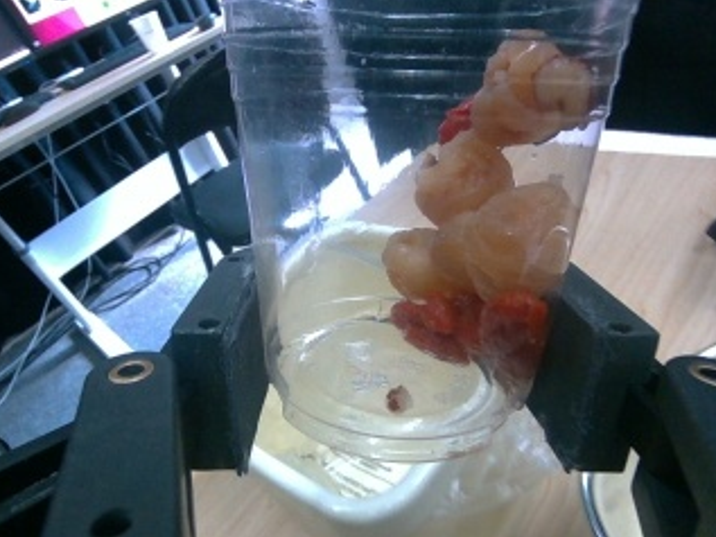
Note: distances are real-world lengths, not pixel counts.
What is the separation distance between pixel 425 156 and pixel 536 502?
0.293 m

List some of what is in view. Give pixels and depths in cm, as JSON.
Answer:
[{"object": "cup", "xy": [409, 224], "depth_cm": 7.2}]

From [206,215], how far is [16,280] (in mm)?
1080

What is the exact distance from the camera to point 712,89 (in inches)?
46.78

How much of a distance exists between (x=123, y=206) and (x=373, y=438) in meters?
1.983

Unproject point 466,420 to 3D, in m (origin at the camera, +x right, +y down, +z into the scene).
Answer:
(0.018, 0.026, 0.083)

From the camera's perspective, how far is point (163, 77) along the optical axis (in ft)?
5.953

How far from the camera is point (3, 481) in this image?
6.3 centimetres

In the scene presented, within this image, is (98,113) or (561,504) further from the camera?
(98,113)

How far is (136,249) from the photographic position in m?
2.165

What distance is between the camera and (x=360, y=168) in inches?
2.73

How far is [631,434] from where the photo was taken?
7.6 cm

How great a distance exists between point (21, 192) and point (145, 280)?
546 millimetres

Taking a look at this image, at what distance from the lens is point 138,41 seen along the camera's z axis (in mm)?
1674

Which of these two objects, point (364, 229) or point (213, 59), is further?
point (213, 59)

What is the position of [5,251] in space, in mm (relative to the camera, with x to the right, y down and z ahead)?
(-1233, -59, 1672)

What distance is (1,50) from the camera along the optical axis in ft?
4.658

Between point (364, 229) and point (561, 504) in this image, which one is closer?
point (364, 229)
